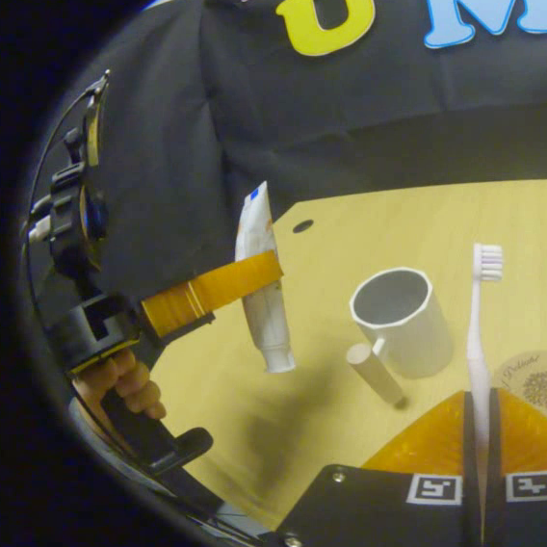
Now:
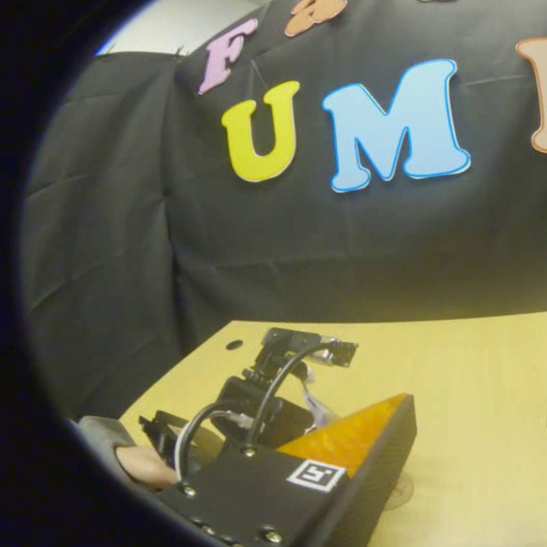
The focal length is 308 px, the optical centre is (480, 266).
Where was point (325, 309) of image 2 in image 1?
[410, 174]
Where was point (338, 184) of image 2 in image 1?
[433, 40]
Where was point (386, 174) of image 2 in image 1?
[496, 29]
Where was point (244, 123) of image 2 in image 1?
[306, 7]
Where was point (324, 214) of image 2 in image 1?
[413, 71]
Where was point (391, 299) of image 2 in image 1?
[493, 161]
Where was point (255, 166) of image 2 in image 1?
[323, 40]
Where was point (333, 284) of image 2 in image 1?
[423, 146]
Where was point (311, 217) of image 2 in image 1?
[397, 75]
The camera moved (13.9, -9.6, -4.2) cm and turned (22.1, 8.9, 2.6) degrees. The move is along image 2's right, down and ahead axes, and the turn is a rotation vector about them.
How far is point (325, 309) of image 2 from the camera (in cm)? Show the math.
In image 1: (410, 174)
Lens distortion: too large to triangulate
Depth by eye: about 78.2 cm
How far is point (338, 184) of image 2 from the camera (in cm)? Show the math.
In image 1: (433, 40)
Lens distortion: too large to triangulate
Depth by eye: about 68.8 cm
